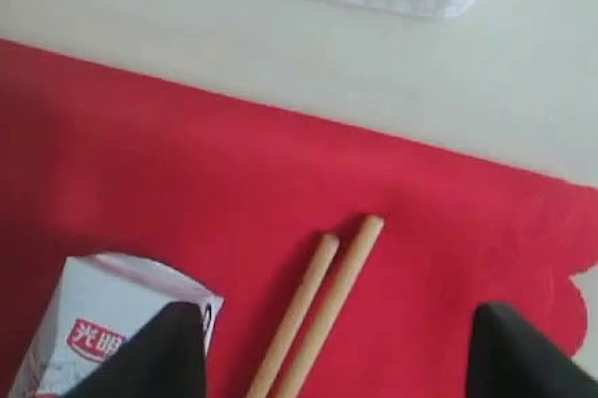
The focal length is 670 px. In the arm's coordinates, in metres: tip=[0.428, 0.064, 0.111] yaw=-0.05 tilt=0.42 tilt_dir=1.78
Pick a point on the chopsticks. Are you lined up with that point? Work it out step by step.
Chopsticks: at (303, 355)
Going straight down, the gripper lands at: (369, 275)
Error right in the image ≈ -0.023 m
Error up in the image ≈ -0.028 m
Image right, in the arm's axes = (cos(yaw), sin(yaw)) = (cos(-0.05), sin(-0.05)) = (0.999, -0.050)
Image up, in the arm's axes = (-sin(yaw), cos(yaw)) = (0.050, 0.999)
Move = error right × image right + error up × image up = -0.023 × (0.999, -0.050) + (-0.028) × (0.050, 0.999) = (-0.024, -0.027) m
Target = tip + move = (0.428, 0.064) + (-0.024, -0.027) = (0.404, 0.037) m
Length of the move = √((-0.024)² + (-0.027)²) = 0.036 m
Lined up (within 0.02 m)? 0.036 ≥ 0.02, so no
